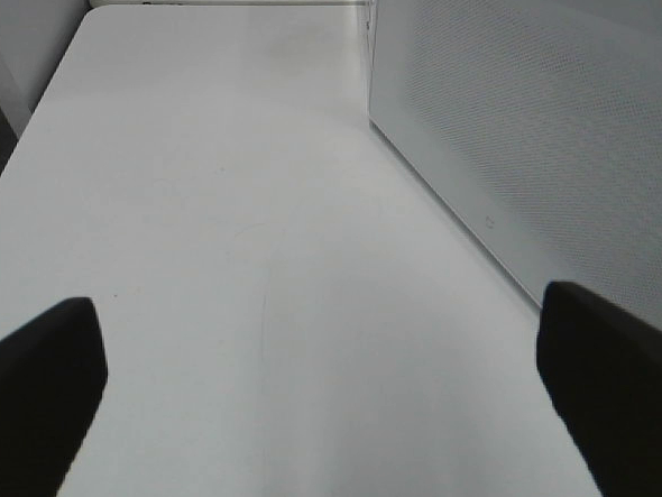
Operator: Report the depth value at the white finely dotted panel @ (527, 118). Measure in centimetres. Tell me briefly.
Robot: Estimated at 35.0 centimetres.
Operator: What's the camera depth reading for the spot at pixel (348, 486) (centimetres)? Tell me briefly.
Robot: About 34.2 centimetres.
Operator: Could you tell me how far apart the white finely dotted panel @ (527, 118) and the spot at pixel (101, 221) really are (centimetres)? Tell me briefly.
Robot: Approximately 34.8 centimetres.
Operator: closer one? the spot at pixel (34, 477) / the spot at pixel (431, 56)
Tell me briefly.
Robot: The spot at pixel (34, 477).
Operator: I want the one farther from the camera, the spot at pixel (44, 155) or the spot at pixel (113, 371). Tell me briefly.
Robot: The spot at pixel (44, 155), by depth.
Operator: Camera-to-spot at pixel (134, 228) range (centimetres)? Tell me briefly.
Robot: Roughly 46.7 centimetres.
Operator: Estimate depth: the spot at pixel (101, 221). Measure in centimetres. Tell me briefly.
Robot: Depth: 47.2 centimetres.
